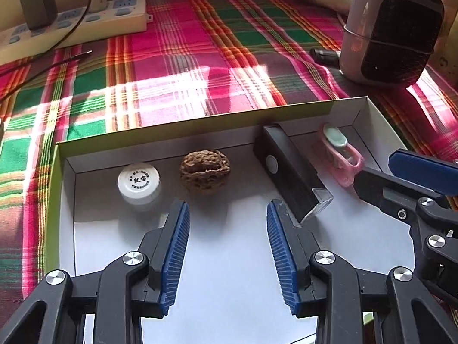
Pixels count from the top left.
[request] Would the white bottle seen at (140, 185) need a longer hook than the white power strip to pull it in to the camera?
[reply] no
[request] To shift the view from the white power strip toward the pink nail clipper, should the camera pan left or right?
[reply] right
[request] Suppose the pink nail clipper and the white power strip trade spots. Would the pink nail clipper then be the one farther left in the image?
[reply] yes
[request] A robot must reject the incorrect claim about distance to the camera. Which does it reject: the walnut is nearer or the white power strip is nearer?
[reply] the white power strip is nearer
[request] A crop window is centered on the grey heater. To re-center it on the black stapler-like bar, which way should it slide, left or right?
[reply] left
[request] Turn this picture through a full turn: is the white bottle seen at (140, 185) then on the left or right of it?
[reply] left
